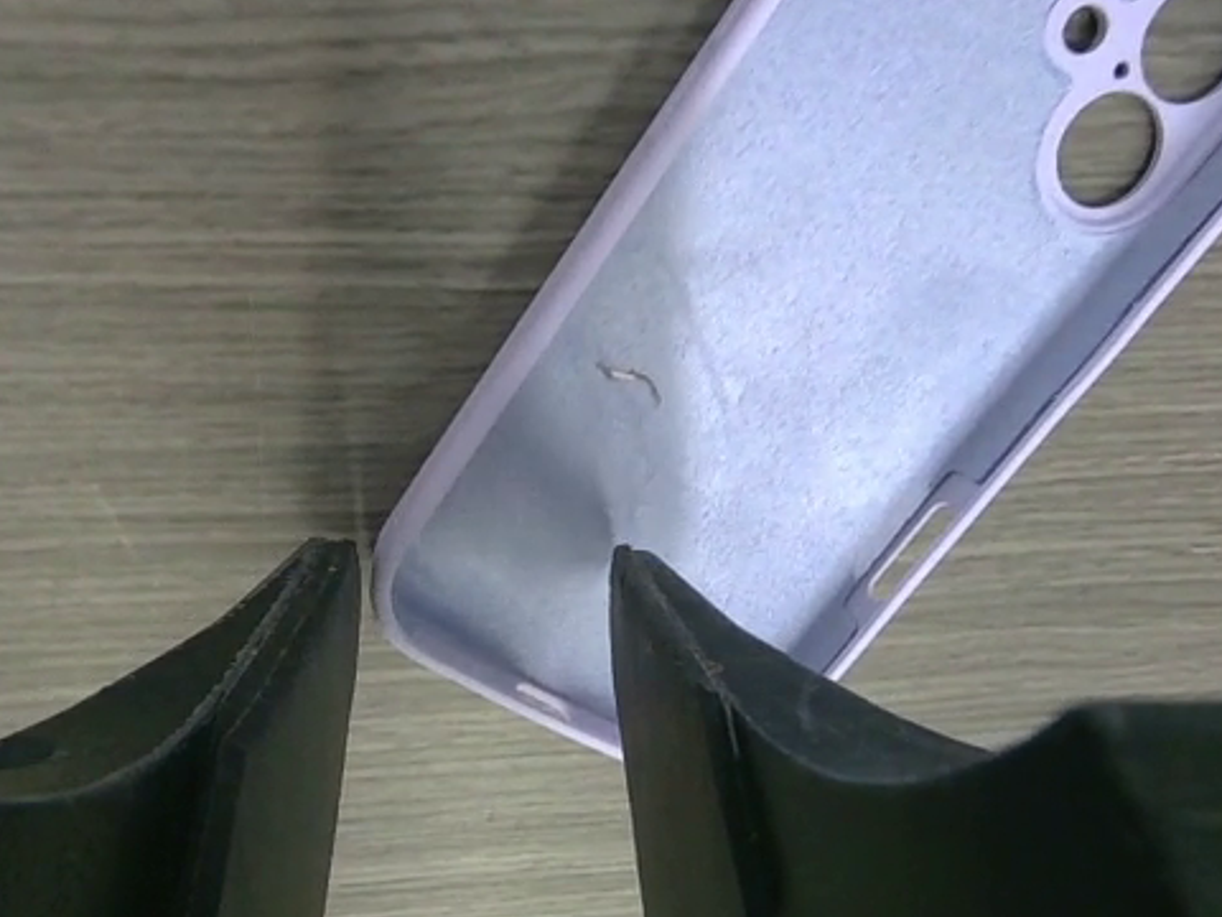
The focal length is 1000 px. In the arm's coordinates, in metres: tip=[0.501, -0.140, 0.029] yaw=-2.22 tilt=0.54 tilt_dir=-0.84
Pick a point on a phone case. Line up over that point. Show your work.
Phone case: pixel (838, 294)
Where the gripper would land: (475, 539)
Offset right in the image ≈ 0.053 m
Offset up in the image ≈ 0.039 m
Image right, in the arm's axes = (cos(yaw), sin(yaw)) = (cos(-2.22), sin(-2.22)) = (-0.605, -0.797)
Image up, in the arm's axes = (-sin(yaw), cos(yaw)) = (0.797, -0.605)
Move = offset right × image right + offset up × image up = 0.053 × (-0.605, -0.797) + 0.039 × (0.797, -0.605) = (-0.001, -0.066) m
Goal = tip + move = (0.501, -0.140) + (-0.001, -0.066) = (0.500, -0.206) m
Length of the move = √((-0.001)² + (-0.066)²) = 0.066 m
Lined up already (within 0.02 m)? 0.066 ≥ 0.02, so no
